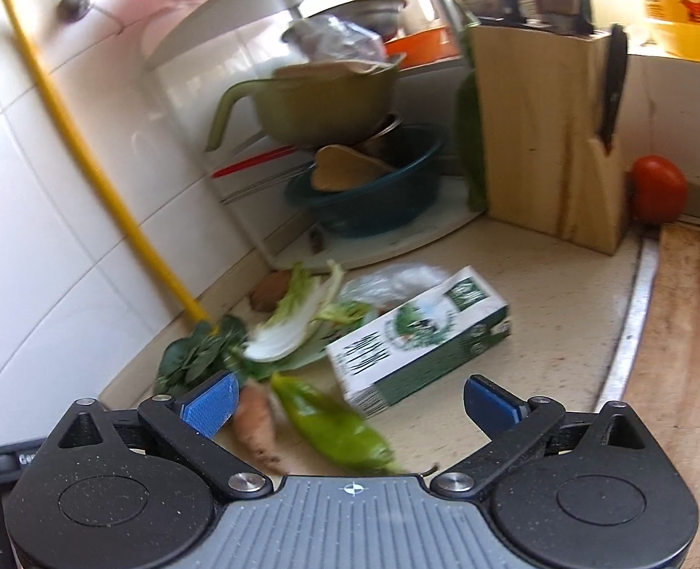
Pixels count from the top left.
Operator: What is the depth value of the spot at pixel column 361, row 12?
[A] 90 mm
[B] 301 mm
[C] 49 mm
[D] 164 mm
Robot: B
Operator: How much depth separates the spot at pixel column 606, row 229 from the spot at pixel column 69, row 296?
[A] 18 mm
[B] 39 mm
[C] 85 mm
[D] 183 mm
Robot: C
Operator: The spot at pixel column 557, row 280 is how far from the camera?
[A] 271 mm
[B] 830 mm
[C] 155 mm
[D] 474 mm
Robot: A
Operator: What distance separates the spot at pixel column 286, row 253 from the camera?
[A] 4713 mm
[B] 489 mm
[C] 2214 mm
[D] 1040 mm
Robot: B
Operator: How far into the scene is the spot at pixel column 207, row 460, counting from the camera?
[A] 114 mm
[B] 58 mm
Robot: B
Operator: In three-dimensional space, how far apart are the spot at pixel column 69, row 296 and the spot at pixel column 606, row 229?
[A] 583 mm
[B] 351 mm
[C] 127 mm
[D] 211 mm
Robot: A
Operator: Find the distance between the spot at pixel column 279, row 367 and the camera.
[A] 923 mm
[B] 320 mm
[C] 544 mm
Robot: B
